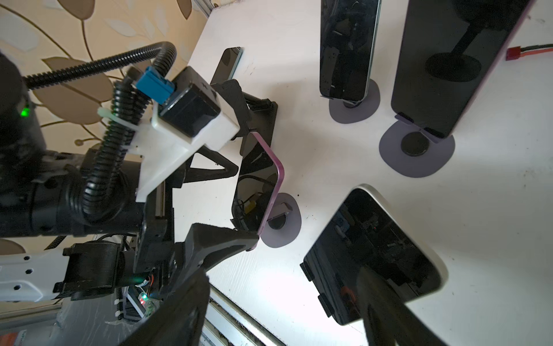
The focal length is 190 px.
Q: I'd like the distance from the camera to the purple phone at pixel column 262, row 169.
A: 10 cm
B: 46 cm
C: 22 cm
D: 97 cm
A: C
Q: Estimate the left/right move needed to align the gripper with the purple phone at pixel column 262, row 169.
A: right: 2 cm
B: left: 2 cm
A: B
